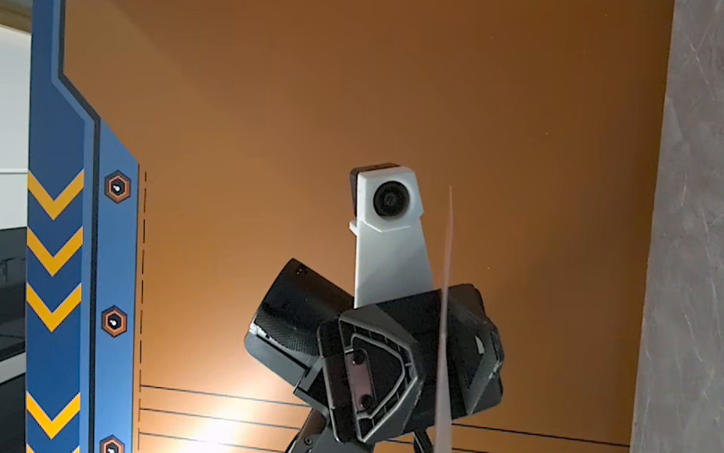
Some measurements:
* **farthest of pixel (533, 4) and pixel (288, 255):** pixel (288, 255)
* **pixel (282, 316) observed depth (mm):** 388
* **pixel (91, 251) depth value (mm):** 938
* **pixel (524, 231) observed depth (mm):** 767
